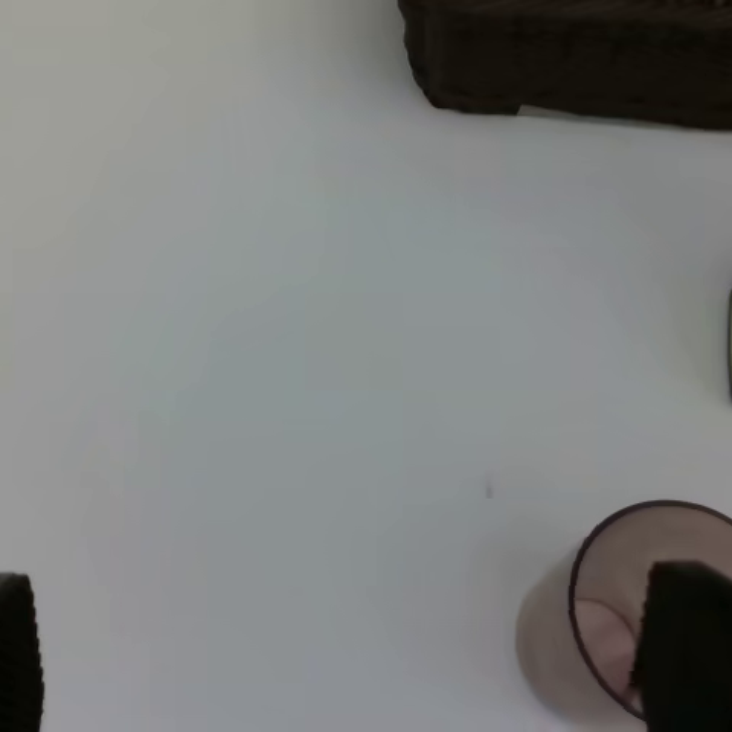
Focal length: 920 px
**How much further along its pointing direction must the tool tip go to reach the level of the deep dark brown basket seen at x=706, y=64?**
32.4 cm

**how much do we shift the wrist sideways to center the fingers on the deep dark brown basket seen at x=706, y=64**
right by 17.0 cm

